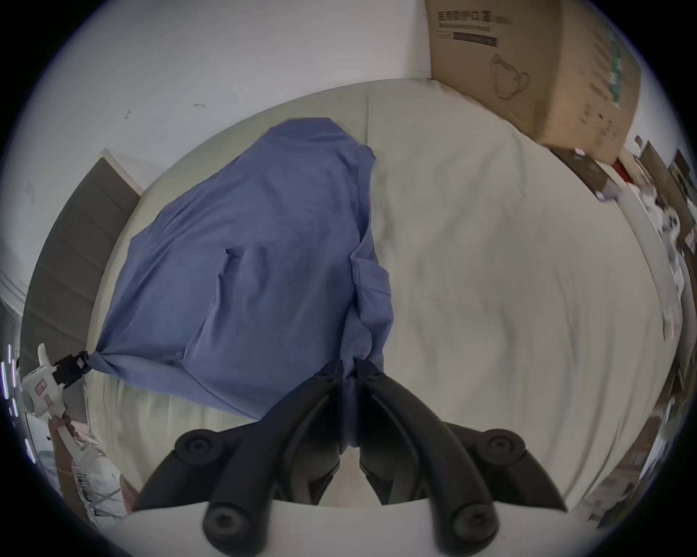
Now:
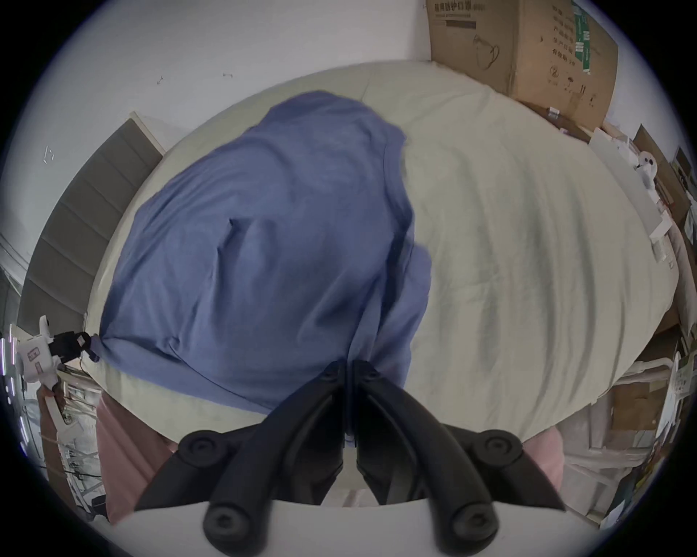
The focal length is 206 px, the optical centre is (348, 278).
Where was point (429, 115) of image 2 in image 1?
[460, 213]
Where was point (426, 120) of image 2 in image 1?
[457, 229]
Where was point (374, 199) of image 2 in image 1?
hidden
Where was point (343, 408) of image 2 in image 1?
on the gripper
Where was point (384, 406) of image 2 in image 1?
on the gripper
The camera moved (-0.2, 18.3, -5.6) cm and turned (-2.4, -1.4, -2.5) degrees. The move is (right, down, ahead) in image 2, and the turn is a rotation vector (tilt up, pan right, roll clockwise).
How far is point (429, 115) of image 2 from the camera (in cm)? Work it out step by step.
Match in image 1: (460, 213)
Lens distortion: too large to triangulate
Depth ≈ 23.9 cm
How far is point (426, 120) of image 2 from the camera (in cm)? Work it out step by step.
Match in image 1: (457, 229)
Lens distortion: too large to triangulate
Depth ≈ 23.3 cm
